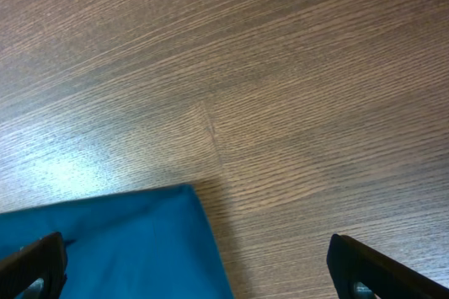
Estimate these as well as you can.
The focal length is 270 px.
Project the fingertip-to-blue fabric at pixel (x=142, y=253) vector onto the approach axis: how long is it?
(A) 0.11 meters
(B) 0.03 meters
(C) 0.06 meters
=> A
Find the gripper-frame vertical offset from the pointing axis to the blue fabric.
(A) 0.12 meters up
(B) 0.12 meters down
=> B
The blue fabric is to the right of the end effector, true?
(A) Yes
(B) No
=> B
